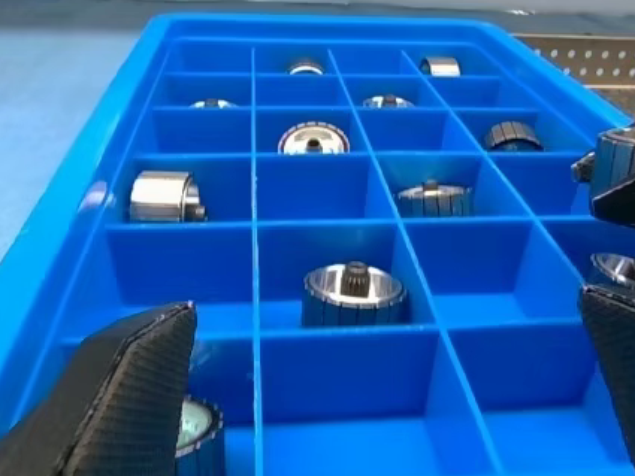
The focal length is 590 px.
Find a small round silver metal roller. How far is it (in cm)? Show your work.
Position in the image: (347, 296)
Edges: (303, 294), (406, 292)
Span in pixels = √((406 − 303)² + (294 − 292)²) = 103 px
Physical span ≈ 3.3 cm
Depth = focal length × physical span / span in pixels = 590 × 3.3 / 103 = 18.9 cm
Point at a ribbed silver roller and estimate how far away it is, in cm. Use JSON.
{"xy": [429, 199], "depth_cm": 24.1}
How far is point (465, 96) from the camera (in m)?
0.339
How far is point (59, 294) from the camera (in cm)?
14.5
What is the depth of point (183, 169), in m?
0.233
